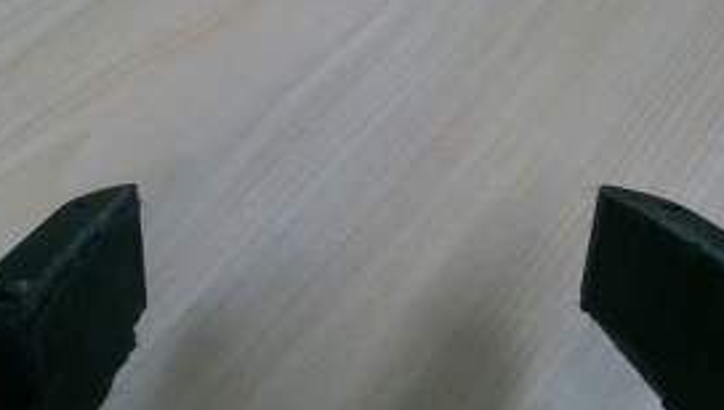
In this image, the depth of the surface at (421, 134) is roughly 14cm.
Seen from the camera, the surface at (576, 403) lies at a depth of 12cm.
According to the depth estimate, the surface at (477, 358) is 12cm from the camera.
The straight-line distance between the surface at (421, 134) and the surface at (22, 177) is 10cm.
